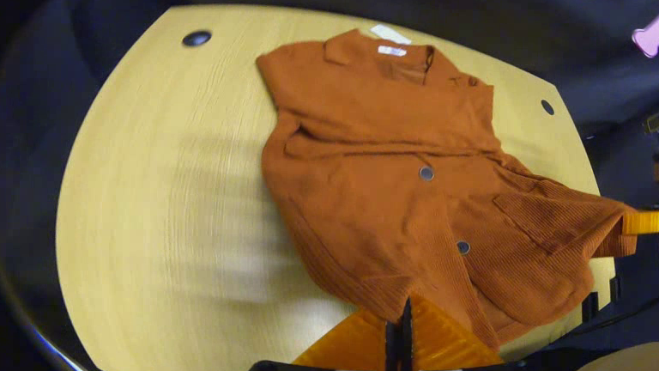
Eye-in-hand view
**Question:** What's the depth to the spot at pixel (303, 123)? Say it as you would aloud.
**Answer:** thirty-seven centimetres

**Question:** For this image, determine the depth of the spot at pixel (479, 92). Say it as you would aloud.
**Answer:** forty-seven centimetres

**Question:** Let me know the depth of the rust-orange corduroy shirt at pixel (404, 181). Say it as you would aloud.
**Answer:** thirty-seven centimetres

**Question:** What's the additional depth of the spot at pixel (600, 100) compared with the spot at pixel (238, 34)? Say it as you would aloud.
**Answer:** ten centimetres

